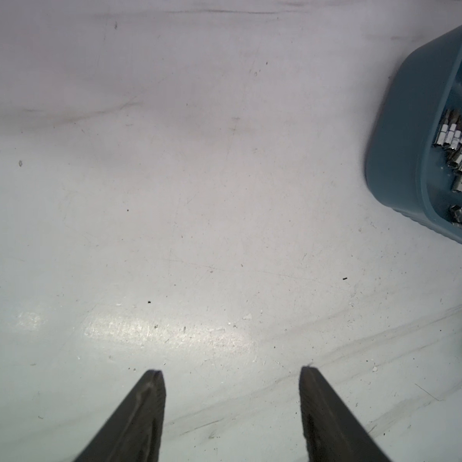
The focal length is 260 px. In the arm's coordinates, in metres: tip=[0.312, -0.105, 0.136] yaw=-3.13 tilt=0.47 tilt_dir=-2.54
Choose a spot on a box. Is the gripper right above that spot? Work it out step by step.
Box: pixel (401, 159)
Where the gripper would land: (158, 267)
Offset right in the image ≈ 0.191 m
Offset up in the image ≈ 0.077 m
Image right, in the arm's axes = (cos(yaw), sin(yaw)) = (cos(-3.13), sin(-3.13)) = (-1.000, -0.012)
Image up, in the arm's axes = (-sin(yaw), cos(yaw)) = (0.012, -1.000)
Move = offset right * image right + offset up * image up = 0.191 * (-1.000, -0.012) + 0.077 * (0.012, -1.000) = (-0.190, -0.079) m
Target = tip + move = (0.312, -0.105) + (-0.190, -0.079) = (0.122, -0.184) m
Distance to move = sqrt((-0.190)^2 + (-0.079)^2) = 0.206 m
Lined up (within 0.02 m)? 0.206 >= 0.02, so no
